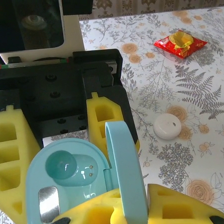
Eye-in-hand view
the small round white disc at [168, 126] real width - 50 mm
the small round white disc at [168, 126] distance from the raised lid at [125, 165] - 278 mm
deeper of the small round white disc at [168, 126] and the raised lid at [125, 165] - the small round white disc
